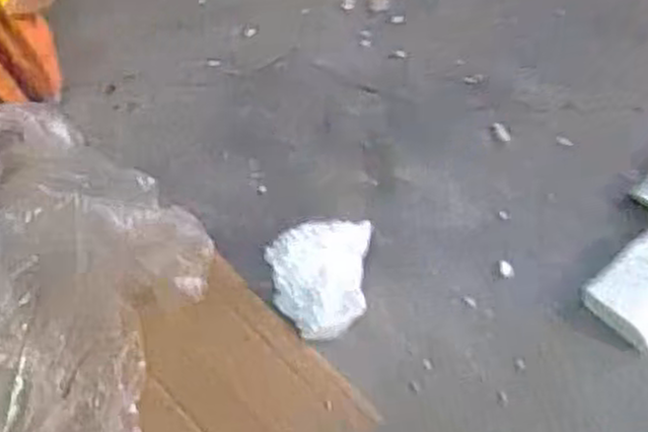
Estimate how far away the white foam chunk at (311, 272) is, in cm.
72.1
